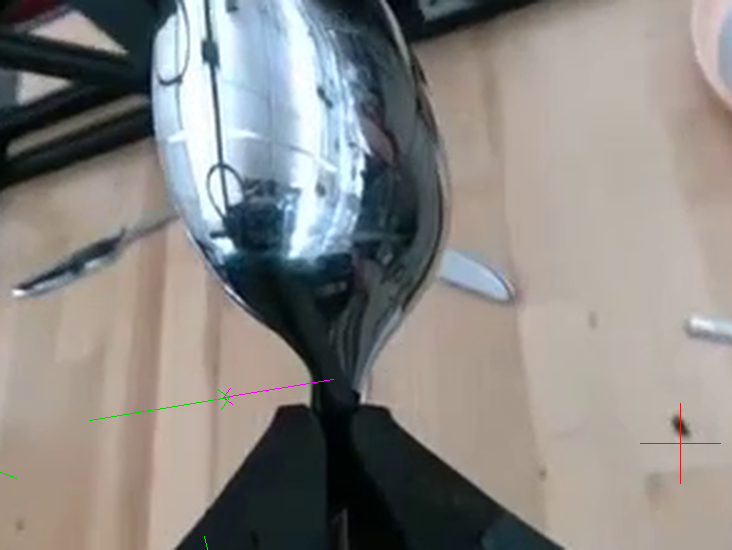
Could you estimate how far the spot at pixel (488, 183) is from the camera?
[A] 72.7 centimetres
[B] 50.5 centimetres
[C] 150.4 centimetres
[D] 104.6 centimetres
B
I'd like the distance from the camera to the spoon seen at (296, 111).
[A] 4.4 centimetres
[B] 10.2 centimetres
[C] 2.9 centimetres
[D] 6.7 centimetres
B
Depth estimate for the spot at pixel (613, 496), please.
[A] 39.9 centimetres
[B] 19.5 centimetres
A
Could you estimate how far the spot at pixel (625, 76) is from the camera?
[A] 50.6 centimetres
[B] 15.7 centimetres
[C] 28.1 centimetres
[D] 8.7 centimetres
A
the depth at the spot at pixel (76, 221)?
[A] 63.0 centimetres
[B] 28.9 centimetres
A
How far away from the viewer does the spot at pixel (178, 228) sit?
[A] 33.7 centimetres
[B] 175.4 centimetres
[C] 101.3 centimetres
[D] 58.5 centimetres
D
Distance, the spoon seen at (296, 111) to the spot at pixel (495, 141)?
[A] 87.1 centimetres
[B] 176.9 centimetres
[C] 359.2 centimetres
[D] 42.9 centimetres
D
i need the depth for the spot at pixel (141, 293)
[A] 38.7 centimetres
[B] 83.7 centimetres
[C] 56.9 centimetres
C
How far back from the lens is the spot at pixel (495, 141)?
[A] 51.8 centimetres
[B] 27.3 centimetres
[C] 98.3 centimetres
A
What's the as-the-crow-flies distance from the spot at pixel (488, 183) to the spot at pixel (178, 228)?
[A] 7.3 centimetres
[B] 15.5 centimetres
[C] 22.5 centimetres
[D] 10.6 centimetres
C
